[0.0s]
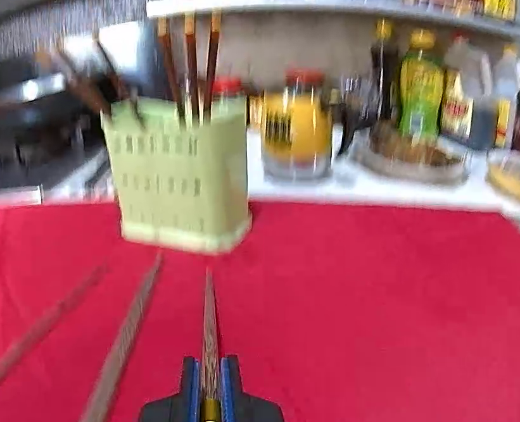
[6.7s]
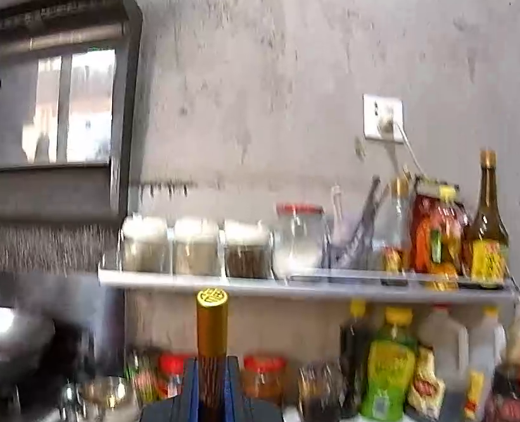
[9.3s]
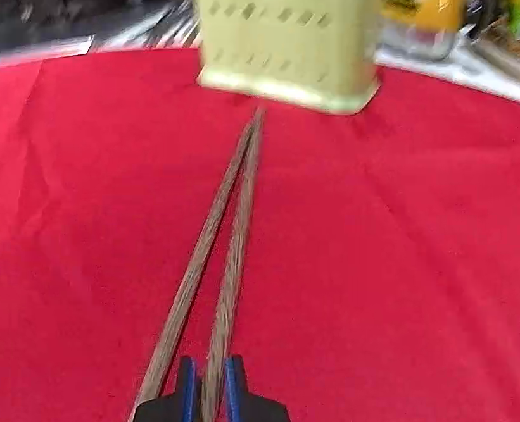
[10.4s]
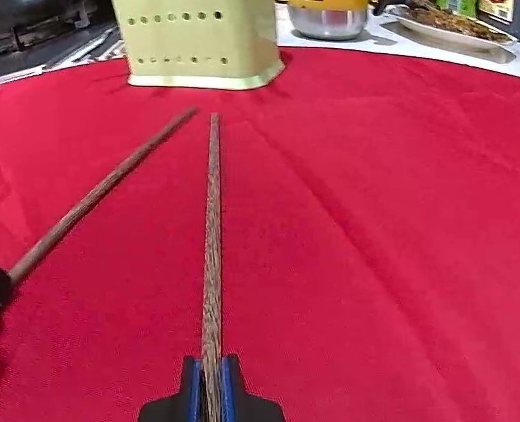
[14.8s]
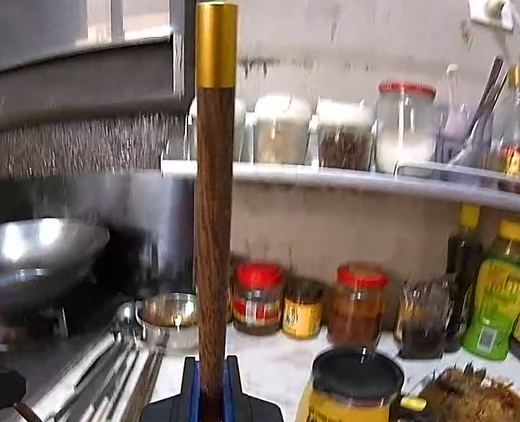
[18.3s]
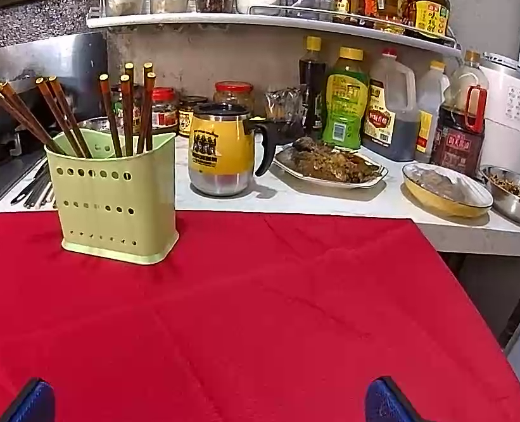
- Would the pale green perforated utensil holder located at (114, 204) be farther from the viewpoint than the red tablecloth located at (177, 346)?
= Yep.
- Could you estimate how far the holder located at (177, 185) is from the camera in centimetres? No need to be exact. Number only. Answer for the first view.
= 38
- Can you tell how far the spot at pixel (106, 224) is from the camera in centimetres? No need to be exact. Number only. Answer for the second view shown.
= 74
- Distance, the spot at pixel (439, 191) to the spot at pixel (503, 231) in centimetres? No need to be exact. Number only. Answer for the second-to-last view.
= 18
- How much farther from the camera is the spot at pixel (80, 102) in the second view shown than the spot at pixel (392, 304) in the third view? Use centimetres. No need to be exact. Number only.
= 56
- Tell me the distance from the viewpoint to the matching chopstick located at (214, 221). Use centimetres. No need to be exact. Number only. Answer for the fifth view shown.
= 8
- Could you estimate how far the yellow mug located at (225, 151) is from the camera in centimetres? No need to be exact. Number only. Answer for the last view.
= 57
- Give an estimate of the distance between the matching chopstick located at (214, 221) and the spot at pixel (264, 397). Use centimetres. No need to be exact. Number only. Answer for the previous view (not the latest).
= 47
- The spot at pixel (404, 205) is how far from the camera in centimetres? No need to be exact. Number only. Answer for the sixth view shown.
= 65
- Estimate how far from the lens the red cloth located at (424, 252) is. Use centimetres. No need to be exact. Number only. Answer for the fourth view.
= 17
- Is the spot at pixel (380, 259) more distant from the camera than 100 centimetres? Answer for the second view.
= Nope.
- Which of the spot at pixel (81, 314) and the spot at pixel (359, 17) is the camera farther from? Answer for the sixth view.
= spot at pixel (359, 17)
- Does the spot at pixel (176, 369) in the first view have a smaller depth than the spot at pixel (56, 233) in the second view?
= Yep.
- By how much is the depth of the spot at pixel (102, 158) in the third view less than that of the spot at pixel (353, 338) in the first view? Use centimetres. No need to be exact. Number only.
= 4
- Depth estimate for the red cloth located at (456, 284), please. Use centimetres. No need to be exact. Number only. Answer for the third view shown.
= 16
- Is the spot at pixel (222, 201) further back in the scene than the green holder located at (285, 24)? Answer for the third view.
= Nope.
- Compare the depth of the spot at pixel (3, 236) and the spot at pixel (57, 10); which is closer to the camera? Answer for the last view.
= spot at pixel (3, 236)
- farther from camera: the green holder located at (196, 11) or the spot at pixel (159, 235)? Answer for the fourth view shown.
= green holder located at (196, 11)
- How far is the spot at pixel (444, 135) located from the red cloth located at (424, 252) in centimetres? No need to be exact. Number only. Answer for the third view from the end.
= 13
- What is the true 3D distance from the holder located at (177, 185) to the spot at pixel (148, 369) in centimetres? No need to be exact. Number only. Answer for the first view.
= 19
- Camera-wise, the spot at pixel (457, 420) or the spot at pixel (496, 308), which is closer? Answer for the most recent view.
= spot at pixel (457, 420)
